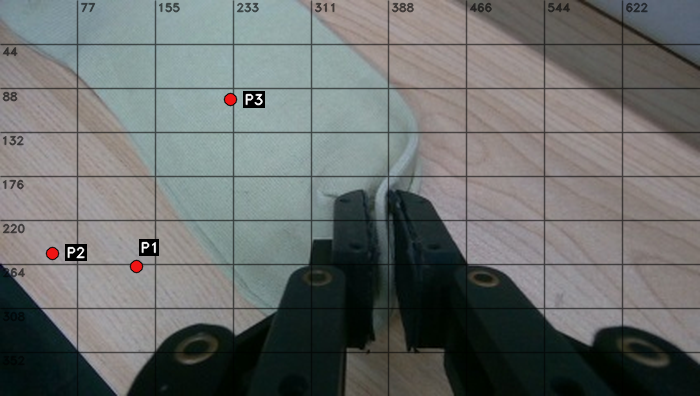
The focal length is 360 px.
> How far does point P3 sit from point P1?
6.4 centimetres
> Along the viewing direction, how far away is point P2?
12.2 centimetres
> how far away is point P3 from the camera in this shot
11.2 centimetres
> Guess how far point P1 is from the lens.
11.9 centimetres
